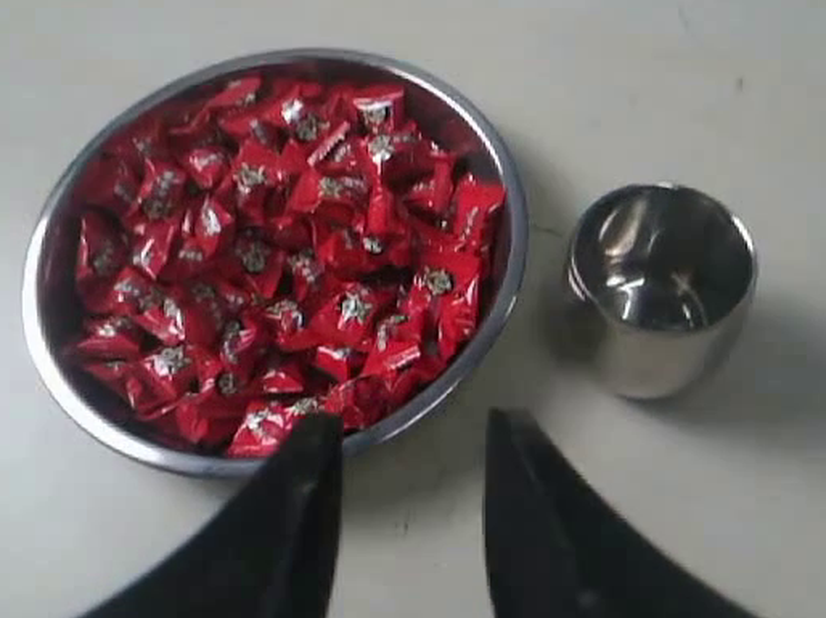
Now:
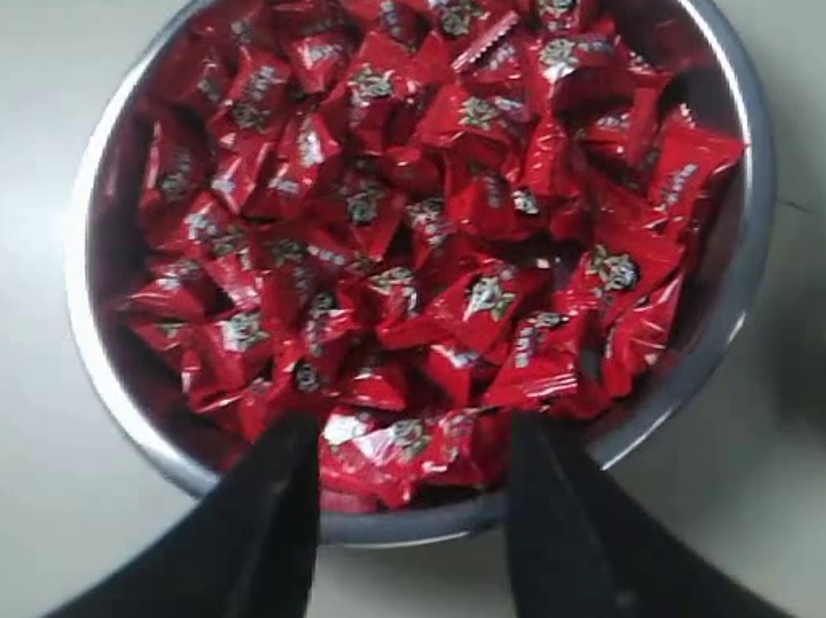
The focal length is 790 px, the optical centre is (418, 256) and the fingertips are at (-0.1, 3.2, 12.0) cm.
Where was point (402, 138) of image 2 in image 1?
[278, 212]
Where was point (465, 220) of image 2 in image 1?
[330, 258]
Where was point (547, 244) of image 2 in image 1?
[389, 274]
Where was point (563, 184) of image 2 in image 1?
[394, 225]
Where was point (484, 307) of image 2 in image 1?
[351, 315]
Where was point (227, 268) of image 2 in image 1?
[152, 318]
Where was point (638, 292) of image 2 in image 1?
[454, 292]
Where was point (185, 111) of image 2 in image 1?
[103, 211]
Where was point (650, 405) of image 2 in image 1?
[466, 355]
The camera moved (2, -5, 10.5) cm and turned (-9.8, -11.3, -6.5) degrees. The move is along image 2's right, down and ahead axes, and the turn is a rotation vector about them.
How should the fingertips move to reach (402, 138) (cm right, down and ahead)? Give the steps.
Match in image 1: (278, 212)
Lens distortion: small
Corrected for the turn = (278, 212) rotated by (9.8, 11.3, 6.5) degrees = (447, 68)
Shift in y = 68 - 138 = -70 px
Pixels from centre = 68 - 256 = -188 px
Depth = (focal length * move down - pixels from centre * move ahead) / shift = (790 * (-5) - (-188) * 10.5) / (-70) = (-3950 - (-1974)) / (-70) = -1976 / (-70) = 28.2 cm
Right of the camera = (x - centre x) * depth / focal length = (402 - 418) * 28.2 / 790 = -0.6 cm
Down from the camera = (y - centre y) * depth / focal length = (138 - 256) * 28.2 / 790 = -4.2 cm
From the fingertips = (right, down, depth) - fingertips = (-0.6, -4.2, 28.2) - (-0.1, 3.2, 12.0) = (-0.5, -7.4, 16.2) cm
If I closed now, would that point be between the fingertips? no
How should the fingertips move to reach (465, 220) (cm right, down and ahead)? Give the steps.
Match in image 1: (330, 258)
Lens distortion: small
Corrected for the turn = (330, 258) rotated by (9.8, 11.3, 6.5) degrees = (494, 120)
Shift in y = 120 - 220 = -100 px
Pixels from centre = 120 - 256 = -136 px
Depth = (focal length * move down - pixels from centre * move ahead) / shift = (790 * (-5) - (-136) * 10.5) / (-100) = (-3950 - (-1428)) / (-100) = -2522 / (-100) = 25.2 cm
Right of the camera = (x - centre x) * depth / focal length = (465 - 418) * 25.2 / 790 = 1.5 cm
Down from the camera = (y - centre y) * depth / focal length = (220 - 256) * 25.2 / 790 = -1.1 cm
From the fingertips = (right, down, depth) - fingertips = (1.5, -1.1, 25.2) - (-0.1, 3.2, 12.0) = (1.6, -4.3, 13.2) cm
If I closed now, would that point be between the fingertips? no
